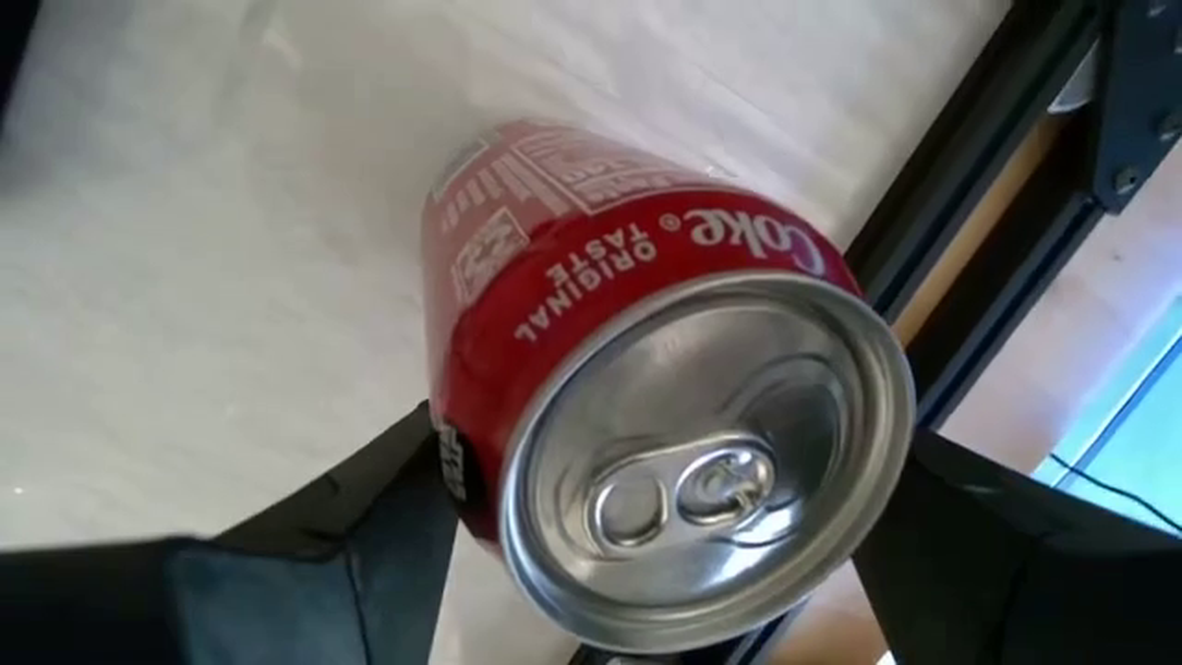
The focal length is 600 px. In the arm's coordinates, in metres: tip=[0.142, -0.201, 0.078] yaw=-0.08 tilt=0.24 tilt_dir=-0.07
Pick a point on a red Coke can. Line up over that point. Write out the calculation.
Red Coke can: pixel (658, 351)
Going straight down, the gripper lands at: (648, 432)
Error right in the picture ≈ -0.009 m
Error up in the picture ≈ 0.028 m
Picture right, in the arm's axes = (cos(yaw), sin(yaw)) = (cos(-0.08), sin(-0.08)) = (0.997, -0.080)
Picture up, in the arm's axes = (-sin(yaw), cos(yaw)) = (0.080, 0.997)
Move = error right × picture right + error up × picture up = -0.009 × (0.997, -0.080) + 0.028 × (0.080, 0.997) = (-0.007, 0.029) m
Target = tip + move = (0.142, -0.201) + (-0.007, 0.029) = (0.135, -0.172) m
Distance to move = √((-0.007)² + 0.029²) = 0.030 m
Already lined up (within 0.02 m)? 0.030 ≥ 0.02, so no
